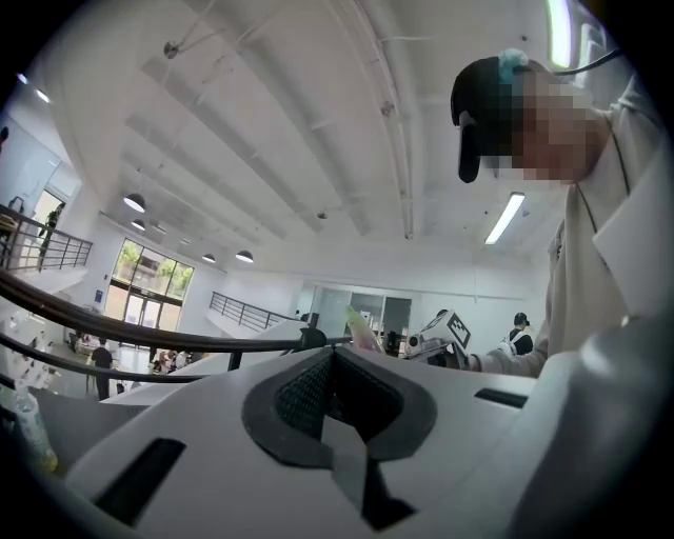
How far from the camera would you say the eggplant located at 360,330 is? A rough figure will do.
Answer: The camera is separated from the eggplant located at 360,330 by 0.2 metres.
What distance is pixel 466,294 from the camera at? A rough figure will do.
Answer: Relative to the camera, pixel 466,294 sits at a depth of 2.8 metres.
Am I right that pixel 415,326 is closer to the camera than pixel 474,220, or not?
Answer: no
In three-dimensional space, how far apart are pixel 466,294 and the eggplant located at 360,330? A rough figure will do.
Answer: A string stretched from pixel 466,294 to the eggplant located at 360,330 would measure 3.8 metres.
